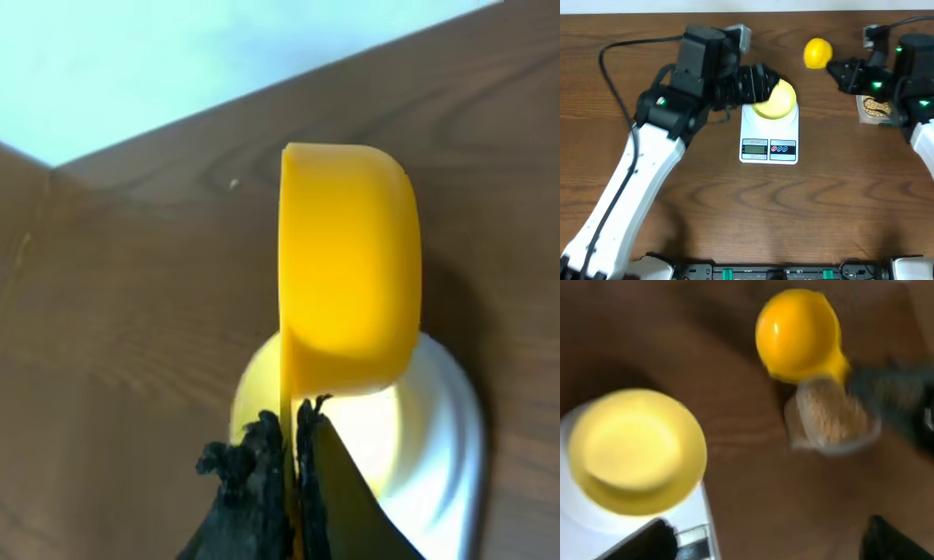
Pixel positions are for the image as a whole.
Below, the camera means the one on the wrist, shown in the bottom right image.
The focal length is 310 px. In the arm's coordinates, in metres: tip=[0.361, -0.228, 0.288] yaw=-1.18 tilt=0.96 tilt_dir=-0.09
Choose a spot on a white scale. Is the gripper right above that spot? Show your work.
White scale: pixel (571, 540)
Going straight down, the gripper lands at: (618, 539)
Offset right in the image ≈ -0.042 m
Offset up in the image ≈ -0.002 m
Image right, in the arm's axes = (cos(yaw), sin(yaw)) = (cos(-1.18), sin(-1.18)) = (0.381, -0.925)
Image up, in the arm's axes = (-sin(yaw), cos(yaw)) = (0.925, 0.381)
Move = offset right × image right + offset up × image up = -0.042 × (0.381, -0.925) + (-0.002) × (0.925, 0.381) = (-0.018, 0.038) m
New position = tip + move = (0.361, -0.228) + (-0.018, 0.038) = (0.343, -0.190) m
Length of the move = √((-0.018)² + 0.038²) = 0.042 m
Lined up (within 0.02 m)? 0.042 ≥ 0.02, so no
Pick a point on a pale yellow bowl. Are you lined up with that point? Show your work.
Pale yellow bowl: pixel (638, 447)
Going straight down, the gripper lands at: (618, 539)
Offset right in the image ≈ -0.002 m
Offset up in the image ≈ 0.089 m
Image right, in the arm's axes = (cos(yaw), sin(yaw)) = (cos(-1.18), sin(-1.18)) = (0.381, -0.925)
Image up, in the arm's axes = (-sin(yaw), cos(yaw)) = (0.925, 0.381)
Move = offset right × image right + offset up × image up = -0.002 × (0.381, -0.925) + 0.089 × (0.925, 0.381) = (0.082, 0.036) m
New position = tip + move = (0.361, -0.228) + (0.082, 0.036) = (0.443, -0.192) m
Length of the move = √(0.082² + 0.036²) = 0.090 m
Lined up (within 0.02 m)? 0.090 ≥ 0.02, so no
